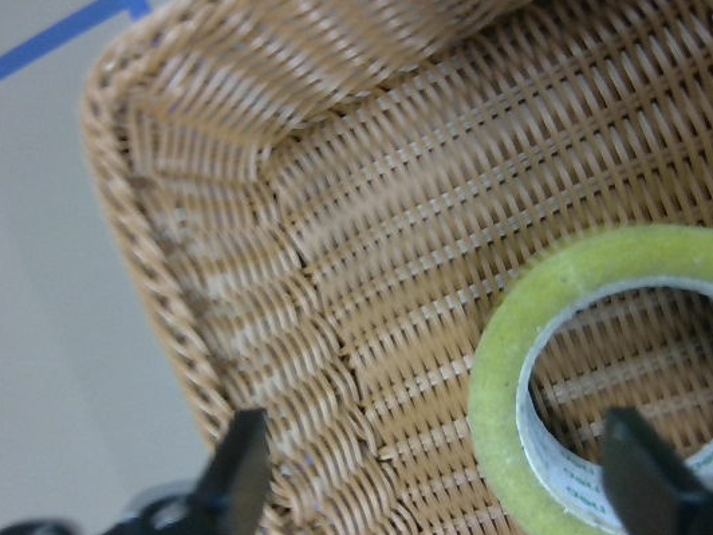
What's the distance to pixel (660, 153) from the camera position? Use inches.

8.8in

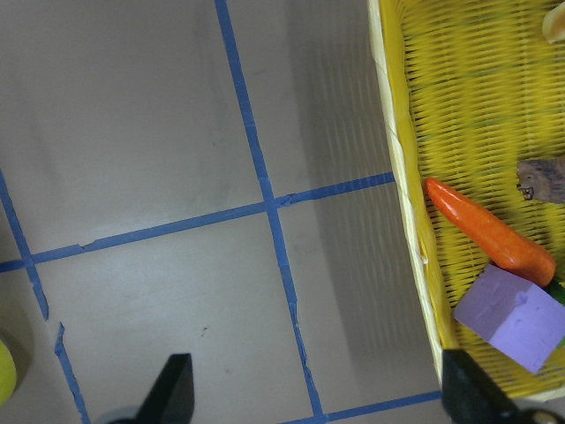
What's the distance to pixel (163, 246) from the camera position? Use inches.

15.5in

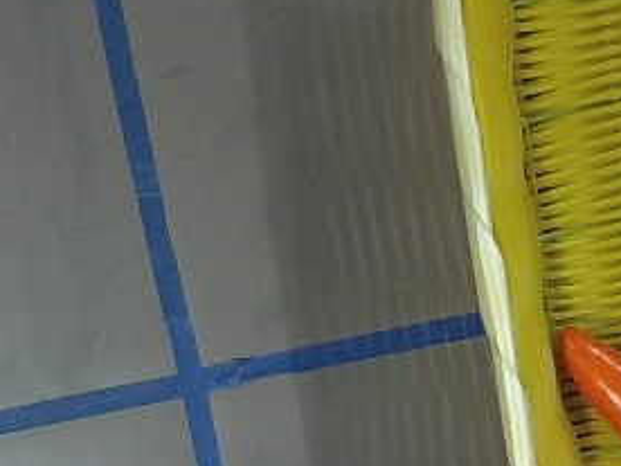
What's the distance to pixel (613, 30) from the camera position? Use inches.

16.0in

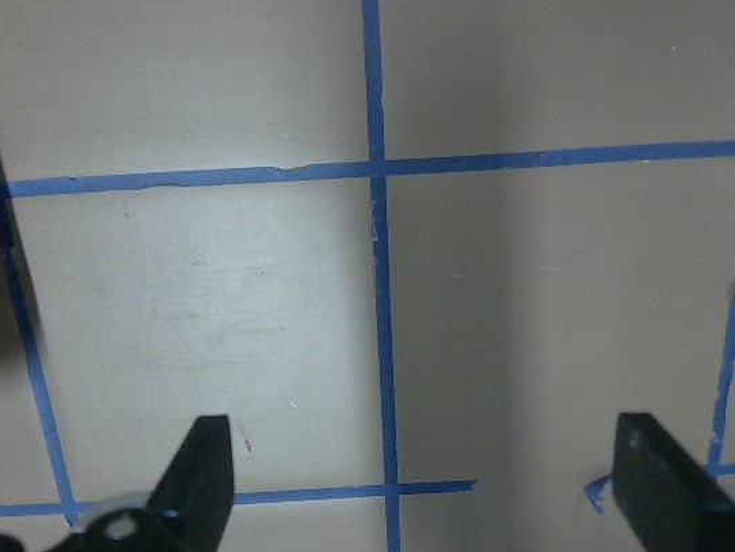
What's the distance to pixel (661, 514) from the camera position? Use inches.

4.7in

